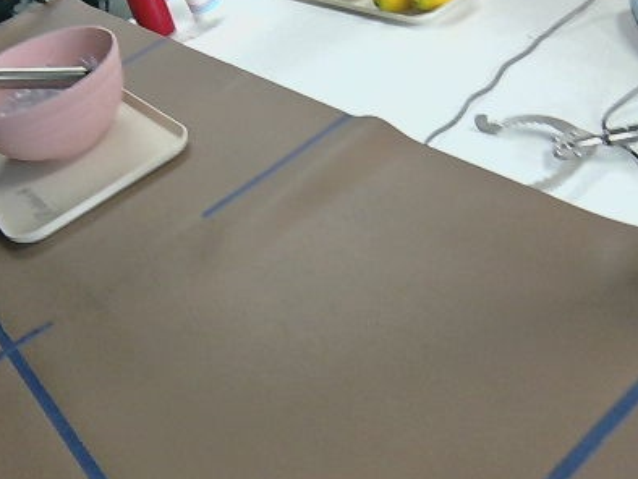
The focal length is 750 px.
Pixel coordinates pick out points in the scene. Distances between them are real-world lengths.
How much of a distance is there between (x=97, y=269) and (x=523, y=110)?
51.7 centimetres

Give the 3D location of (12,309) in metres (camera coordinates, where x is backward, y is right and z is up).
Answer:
(-0.670, -0.279, -0.064)

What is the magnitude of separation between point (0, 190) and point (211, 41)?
52.5 centimetres

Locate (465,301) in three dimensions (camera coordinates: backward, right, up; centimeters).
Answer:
(-55.2, 10.6, -4.5)

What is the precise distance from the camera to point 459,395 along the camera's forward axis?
49.5 centimetres

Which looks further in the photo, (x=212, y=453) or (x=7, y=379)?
(x=7, y=379)

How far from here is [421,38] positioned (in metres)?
1.07

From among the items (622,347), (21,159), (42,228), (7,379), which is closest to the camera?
(622,347)

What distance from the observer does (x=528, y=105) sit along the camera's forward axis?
886 mm

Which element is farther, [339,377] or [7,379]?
[7,379]

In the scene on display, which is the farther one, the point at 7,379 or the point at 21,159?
the point at 21,159

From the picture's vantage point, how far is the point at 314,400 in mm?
518

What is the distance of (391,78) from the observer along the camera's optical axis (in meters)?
1.01

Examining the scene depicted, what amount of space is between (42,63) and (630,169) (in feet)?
2.19

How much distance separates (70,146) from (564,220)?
0.52m

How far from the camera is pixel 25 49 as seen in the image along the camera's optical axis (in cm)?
87.6

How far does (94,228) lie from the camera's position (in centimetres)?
73.2

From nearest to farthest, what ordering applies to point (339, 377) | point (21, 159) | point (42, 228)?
point (339, 377)
point (42, 228)
point (21, 159)

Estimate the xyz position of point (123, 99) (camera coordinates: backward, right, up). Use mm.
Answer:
(-916, -243, 175)

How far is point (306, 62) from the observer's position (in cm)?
110.0

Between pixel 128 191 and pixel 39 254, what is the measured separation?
110 mm

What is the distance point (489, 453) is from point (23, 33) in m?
1.07

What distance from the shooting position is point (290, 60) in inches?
43.99
